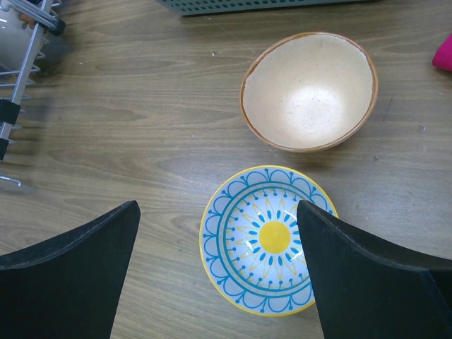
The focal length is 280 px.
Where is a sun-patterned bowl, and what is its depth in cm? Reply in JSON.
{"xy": [250, 244], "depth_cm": 27.8}
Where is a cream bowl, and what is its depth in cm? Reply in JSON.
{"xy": [309, 88], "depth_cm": 28.9}
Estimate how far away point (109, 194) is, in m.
0.376
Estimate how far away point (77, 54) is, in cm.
47.0
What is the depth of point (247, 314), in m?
0.276
